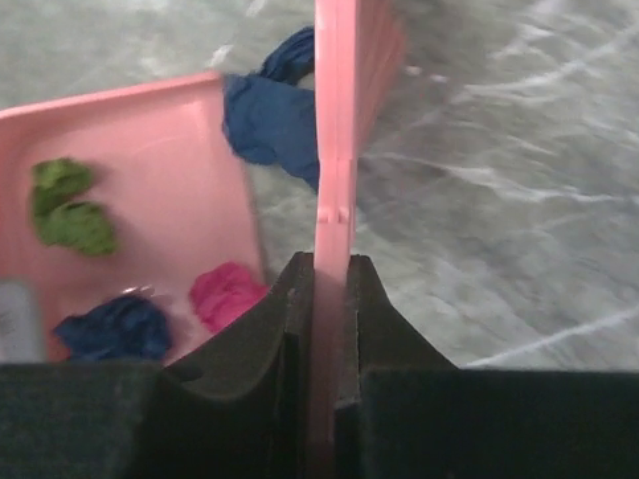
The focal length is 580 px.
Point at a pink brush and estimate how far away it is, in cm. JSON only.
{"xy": [340, 81], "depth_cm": 13.9}
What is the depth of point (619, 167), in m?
0.219
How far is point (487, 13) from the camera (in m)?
0.219
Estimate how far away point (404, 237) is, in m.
0.247
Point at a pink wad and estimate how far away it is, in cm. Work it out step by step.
Location: (226, 293)
Opposite edges: (195, 315), (252, 272)
Apparent size = √((252 − 195)² + (315 − 272)²) = 71 px
Actual size ≈ 3.3 cm
Distance from the camera = focal length × actual size ÷ apparent size = 580 × 3.3 ÷ 71 = 27.0 cm
